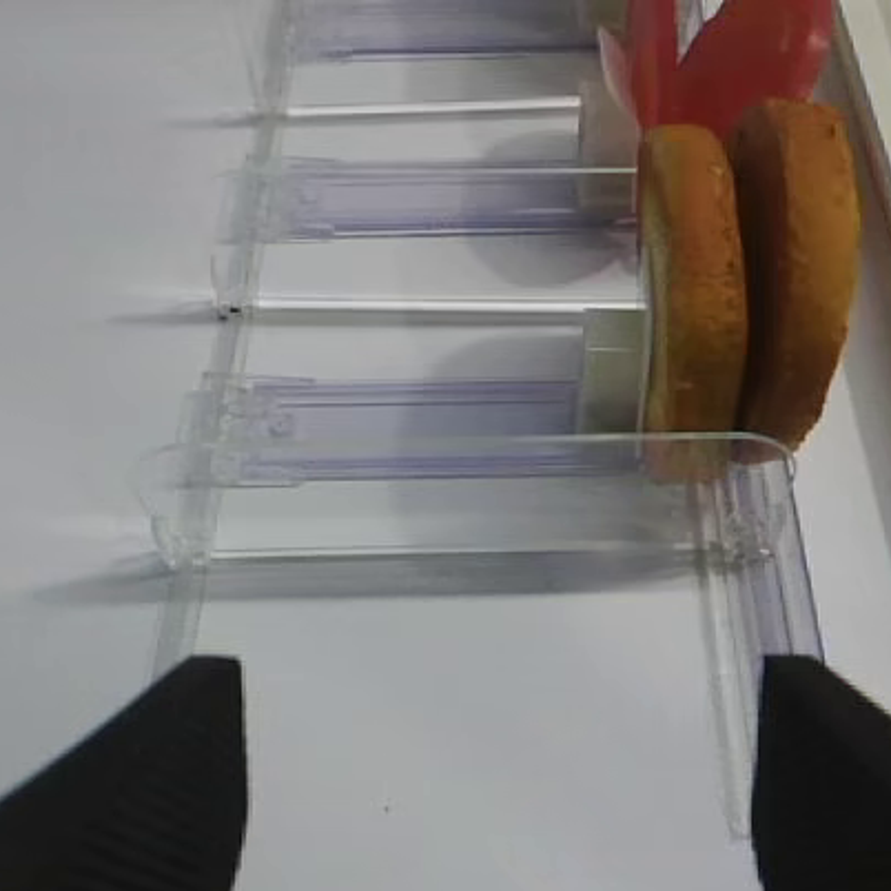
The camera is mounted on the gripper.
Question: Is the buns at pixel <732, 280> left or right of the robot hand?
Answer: right

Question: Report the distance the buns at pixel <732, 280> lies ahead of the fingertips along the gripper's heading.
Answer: about 0.159 m

